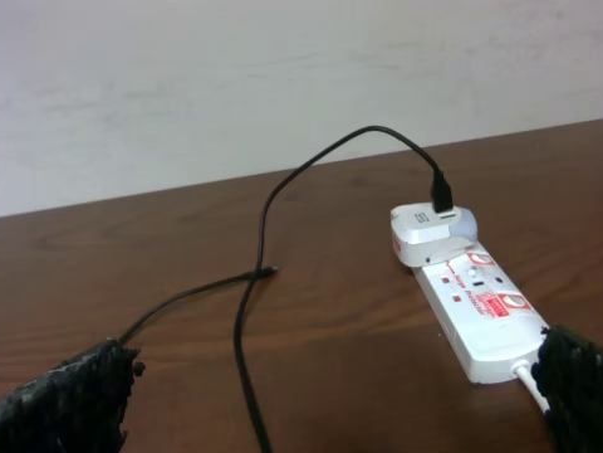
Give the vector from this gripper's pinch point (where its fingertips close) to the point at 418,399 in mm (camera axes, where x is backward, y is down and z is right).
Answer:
(-168, 79, 72)

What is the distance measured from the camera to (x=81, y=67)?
20.60 inches

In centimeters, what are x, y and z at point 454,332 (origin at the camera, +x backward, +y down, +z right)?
(-28.4, 7.5, 10.9)

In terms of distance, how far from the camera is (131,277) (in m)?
0.439

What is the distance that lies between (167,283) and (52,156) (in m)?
0.307

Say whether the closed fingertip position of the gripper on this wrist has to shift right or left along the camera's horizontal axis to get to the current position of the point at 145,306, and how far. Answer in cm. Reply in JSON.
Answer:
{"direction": "left", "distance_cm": 15.2}

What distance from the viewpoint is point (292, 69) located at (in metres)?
0.537

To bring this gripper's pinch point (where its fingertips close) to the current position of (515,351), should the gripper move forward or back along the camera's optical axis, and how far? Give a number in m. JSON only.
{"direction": "forward", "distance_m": 0.157}

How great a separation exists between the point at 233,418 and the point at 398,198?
1.032 ft

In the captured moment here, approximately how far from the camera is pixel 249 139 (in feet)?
1.911

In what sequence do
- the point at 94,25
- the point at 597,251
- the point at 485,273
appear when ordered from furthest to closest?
the point at 94,25, the point at 597,251, the point at 485,273

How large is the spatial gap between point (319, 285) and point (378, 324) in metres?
0.074

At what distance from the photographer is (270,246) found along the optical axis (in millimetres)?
448

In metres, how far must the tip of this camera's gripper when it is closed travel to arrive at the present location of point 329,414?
0.193

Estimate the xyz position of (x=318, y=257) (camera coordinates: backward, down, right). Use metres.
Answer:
(-0.416, 0.031, 0.018)

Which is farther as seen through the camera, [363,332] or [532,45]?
[532,45]

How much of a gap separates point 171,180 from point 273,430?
43.4 centimetres

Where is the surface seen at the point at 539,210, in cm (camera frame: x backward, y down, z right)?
(-42.2, -1.7, 25.6)

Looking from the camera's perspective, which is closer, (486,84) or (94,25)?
(94,25)

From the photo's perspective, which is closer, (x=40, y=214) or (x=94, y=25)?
(x=94, y=25)

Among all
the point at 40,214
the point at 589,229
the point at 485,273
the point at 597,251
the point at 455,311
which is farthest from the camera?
the point at 40,214

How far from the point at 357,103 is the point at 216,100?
0.192 metres

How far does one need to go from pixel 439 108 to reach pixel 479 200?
18.3 cm

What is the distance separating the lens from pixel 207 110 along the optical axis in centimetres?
55.9

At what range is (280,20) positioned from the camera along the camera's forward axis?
0.507 meters

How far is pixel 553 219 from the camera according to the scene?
0.405 meters

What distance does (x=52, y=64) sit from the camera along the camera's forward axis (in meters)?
0.520
